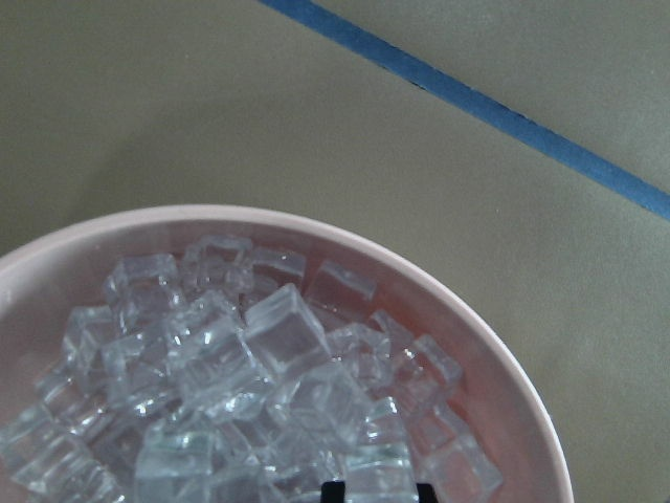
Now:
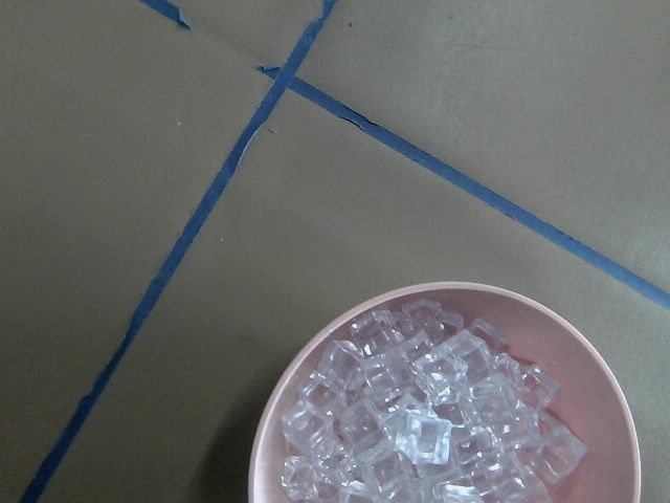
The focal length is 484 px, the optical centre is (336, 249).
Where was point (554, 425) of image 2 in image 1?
[456, 432]
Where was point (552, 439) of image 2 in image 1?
[445, 458]
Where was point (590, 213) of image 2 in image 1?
[555, 70]
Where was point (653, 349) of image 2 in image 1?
[651, 291]
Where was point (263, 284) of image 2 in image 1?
[17, 215]
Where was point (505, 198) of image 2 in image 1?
[404, 52]
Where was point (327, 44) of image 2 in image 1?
out of view
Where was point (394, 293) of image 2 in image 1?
[63, 234]
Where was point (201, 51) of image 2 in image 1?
out of view
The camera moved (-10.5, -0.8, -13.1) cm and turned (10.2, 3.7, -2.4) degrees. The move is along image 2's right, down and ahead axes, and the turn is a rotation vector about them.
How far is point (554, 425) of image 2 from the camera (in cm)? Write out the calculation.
In image 1: (456, 432)
Lens distortion: small
Corrected for the turn = (456, 432) rotated by (-10.2, -3.7, 2.4) degrees = (422, 540)
Shift in x = 422 - 554 = -132 px
Pixels from centre = 422 - 336 = 86 px
Depth = (focal length * move right - pixels from centre * move ahead) / shift = (484 * (-10.5) - 86 * (-13.1)) / (-132) = (-5082 - (-1126.6)) / (-132) = -3955.4 / (-132) = 30.0 cm
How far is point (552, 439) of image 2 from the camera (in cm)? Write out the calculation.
In image 1: (445, 458)
Lens distortion: small
Corrected for the turn = (445, 458) rotated by (-10.2, -3.7, 2.4) degrees = (410, 571)
Shift in x = 410 - 552 = -142 px
Pixels from centre = 410 - 336 = 74 px
Depth = (focal length * move right - pixels from centre * move ahead) / shift = (484 * (-10.5) - 74 * (-13.1)) / (-142) = (-5082 - (-969.4)) / (-142) = -4112.6 / (-142) = 29.0 cm
